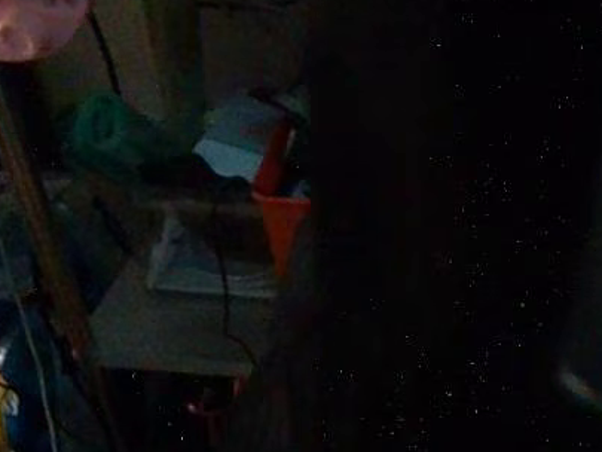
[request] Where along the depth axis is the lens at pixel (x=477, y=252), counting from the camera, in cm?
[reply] 5.6
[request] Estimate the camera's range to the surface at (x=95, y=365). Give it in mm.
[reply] 614
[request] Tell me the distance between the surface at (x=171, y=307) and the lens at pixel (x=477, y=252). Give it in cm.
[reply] 61.6
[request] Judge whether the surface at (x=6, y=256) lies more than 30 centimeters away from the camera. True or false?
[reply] True
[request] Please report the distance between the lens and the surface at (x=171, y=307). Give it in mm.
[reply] 648
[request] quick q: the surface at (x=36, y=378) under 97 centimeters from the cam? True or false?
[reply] True
